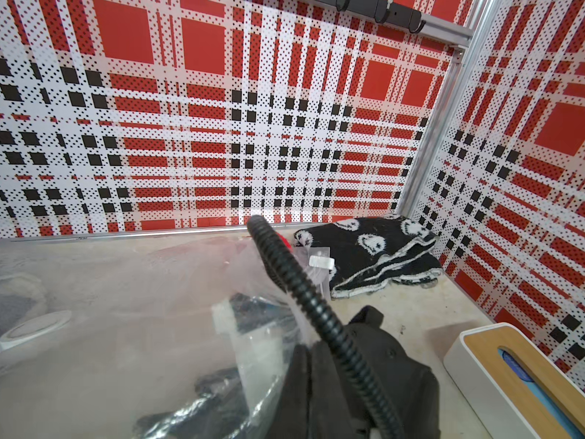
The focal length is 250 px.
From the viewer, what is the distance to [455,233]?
2.024 feet

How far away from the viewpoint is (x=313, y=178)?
652 mm

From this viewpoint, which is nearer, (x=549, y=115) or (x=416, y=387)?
(x=416, y=387)

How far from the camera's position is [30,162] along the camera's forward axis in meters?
0.47

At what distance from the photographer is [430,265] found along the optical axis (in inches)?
20.47

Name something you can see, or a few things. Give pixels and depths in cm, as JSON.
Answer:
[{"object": "black knit", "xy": [372, 247], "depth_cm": 50.1}, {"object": "wood-topped tissue box", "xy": [524, 372], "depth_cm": 32.7}]

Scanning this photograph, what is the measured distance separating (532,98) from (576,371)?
47.7cm

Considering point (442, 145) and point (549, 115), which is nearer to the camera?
point (549, 115)

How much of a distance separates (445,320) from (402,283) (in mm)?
99

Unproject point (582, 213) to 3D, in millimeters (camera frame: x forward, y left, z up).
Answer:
(389, -497, 10)

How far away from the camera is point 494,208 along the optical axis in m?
0.52

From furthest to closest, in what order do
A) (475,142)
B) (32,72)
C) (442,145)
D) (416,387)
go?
(442,145)
(475,142)
(32,72)
(416,387)

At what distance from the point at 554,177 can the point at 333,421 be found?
607 mm

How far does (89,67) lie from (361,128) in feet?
1.76

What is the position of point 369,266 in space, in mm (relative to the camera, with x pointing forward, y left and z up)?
(468, -151, -85)

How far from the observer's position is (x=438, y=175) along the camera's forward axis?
0.66m

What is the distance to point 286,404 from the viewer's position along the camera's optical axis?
6.7 centimetres

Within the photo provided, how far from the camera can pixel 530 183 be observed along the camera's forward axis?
457 millimetres
